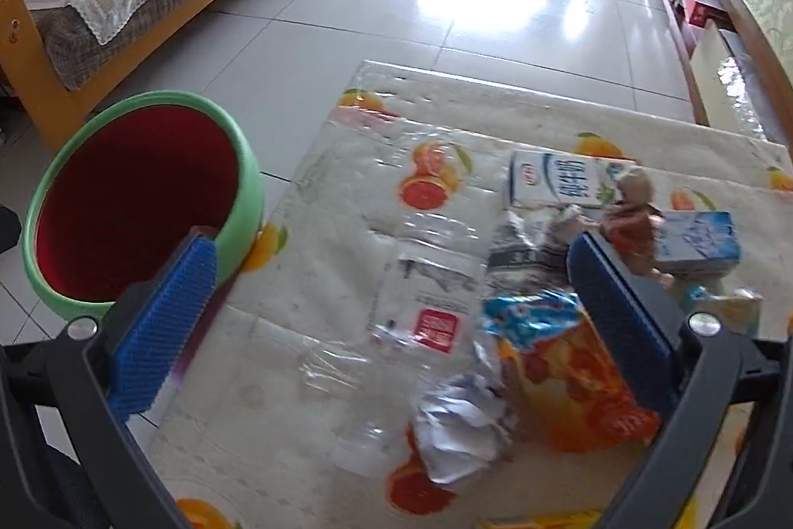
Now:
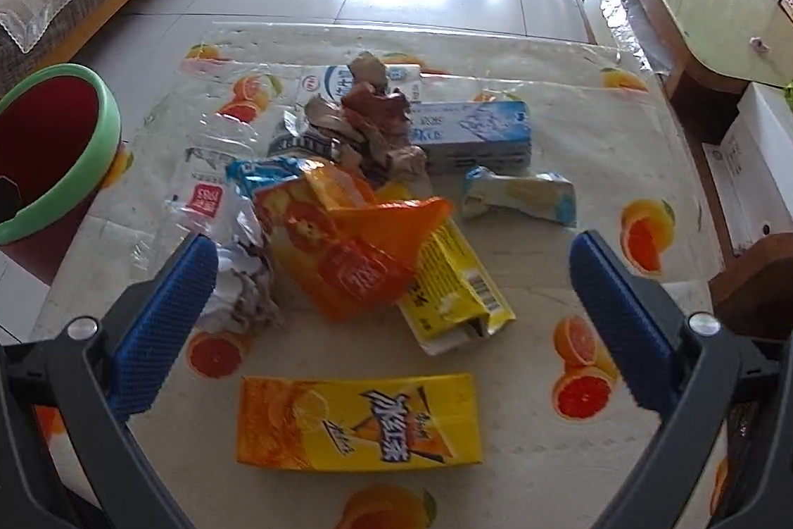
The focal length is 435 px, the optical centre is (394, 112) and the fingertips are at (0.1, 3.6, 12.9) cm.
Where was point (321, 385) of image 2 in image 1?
[571, 525]
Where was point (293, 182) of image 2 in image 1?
[574, 329]
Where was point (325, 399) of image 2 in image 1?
out of view
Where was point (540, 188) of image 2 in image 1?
[745, 307]
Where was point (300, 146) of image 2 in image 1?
[539, 262]
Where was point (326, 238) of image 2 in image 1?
[604, 388]
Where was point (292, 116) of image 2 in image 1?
[518, 219]
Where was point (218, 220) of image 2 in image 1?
[454, 357]
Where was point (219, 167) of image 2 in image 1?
[456, 292]
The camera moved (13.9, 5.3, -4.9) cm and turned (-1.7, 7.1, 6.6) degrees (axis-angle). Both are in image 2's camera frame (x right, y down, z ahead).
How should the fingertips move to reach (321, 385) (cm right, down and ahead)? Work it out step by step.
Same point in image 1: (571, 525)
Lens distortion: too large to triangulate
Estimated depth ≈ 19.9 cm
Right of the camera ≈ -4.0 cm
Down from the camera ≈ 14.8 cm
From the fingertips = (right, down, depth) - fingertips = (-4.0, 14.8, 19.9) - (0.1, 3.6, 12.9) = (-4.1, 11.2, 7.0) cm
Between the fingers? no
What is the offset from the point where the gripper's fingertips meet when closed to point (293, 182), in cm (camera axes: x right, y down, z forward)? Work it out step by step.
Same point in image 1: (574, 329)
Lens distortion: too large to triangulate
Estimated depth ≈ 24.9 cm
Right of the camera ≈ -6.0 cm
Down from the camera ≈ 4.2 cm
From the fingertips = (right, down, depth) - fingertips = (-6.0, 4.2, 24.9) - (0.1, 3.6, 12.9) = (-6.1, 0.6, 12.0) cm
Between the fingers? no
